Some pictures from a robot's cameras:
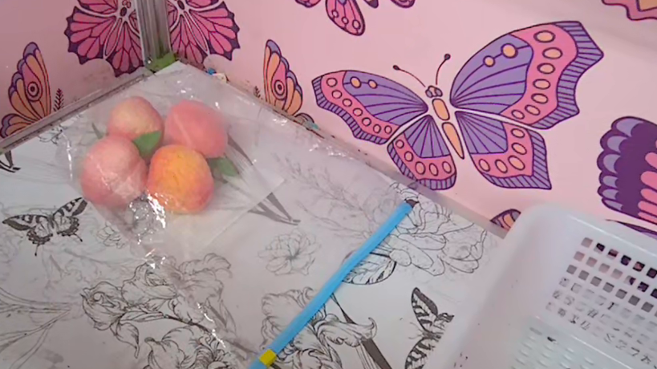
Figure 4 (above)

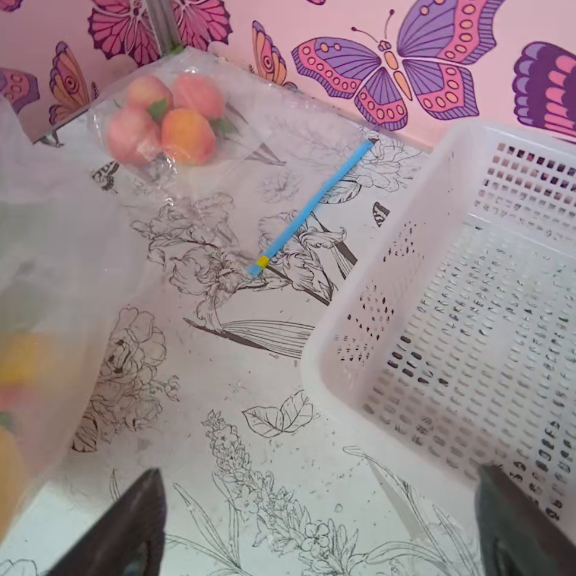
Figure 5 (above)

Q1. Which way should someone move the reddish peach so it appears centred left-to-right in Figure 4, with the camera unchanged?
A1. Right

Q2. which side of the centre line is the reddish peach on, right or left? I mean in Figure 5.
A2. Left

